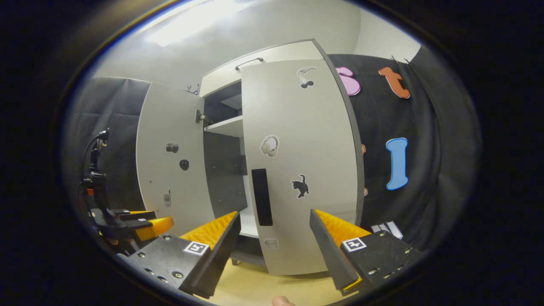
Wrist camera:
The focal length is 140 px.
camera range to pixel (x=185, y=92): 35 cm
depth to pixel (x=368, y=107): 53 cm
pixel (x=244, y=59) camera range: 39 cm
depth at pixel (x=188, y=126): 38 cm
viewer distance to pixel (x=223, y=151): 56 cm
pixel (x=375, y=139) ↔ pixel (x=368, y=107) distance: 19 cm
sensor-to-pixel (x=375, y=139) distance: 54 cm
